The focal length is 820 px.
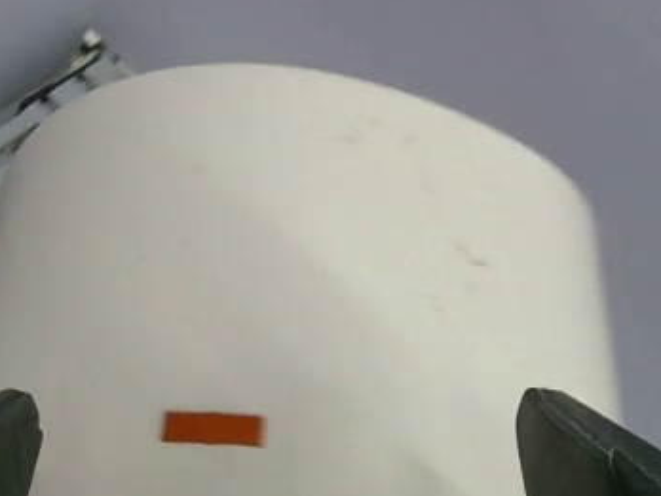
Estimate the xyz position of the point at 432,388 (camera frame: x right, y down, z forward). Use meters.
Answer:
(0.024, 0.033, 0.193)

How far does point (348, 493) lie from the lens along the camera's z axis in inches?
6.85

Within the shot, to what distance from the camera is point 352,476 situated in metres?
0.18

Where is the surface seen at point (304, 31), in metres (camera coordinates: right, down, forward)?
(-0.013, -0.112, 0.436)

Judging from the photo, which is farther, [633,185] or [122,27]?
[122,27]

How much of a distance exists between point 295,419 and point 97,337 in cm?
4.8

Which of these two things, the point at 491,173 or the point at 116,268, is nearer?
the point at 116,268

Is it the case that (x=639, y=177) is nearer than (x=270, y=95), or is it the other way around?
(x=270, y=95)

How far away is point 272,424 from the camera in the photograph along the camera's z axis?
17.8 centimetres

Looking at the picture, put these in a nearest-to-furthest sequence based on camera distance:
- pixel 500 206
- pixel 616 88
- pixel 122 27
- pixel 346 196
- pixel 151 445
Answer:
pixel 151 445, pixel 346 196, pixel 500 206, pixel 616 88, pixel 122 27

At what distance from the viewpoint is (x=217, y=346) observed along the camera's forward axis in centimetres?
18.5

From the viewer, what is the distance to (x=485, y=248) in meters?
0.23

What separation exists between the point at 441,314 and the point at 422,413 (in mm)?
28

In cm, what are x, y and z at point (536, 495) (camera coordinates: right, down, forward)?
(3.5, 4.2, 13.6)

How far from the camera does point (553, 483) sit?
0.416ft

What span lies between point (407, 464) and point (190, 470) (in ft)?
0.16

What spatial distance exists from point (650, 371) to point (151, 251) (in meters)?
0.34

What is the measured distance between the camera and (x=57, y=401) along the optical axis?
0.18 meters

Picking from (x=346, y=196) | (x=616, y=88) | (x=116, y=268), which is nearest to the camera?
(x=116, y=268)

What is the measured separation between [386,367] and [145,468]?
0.194ft

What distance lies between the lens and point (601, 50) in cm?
35.6

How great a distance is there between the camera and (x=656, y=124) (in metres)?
0.36

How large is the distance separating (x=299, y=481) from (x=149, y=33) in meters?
0.38
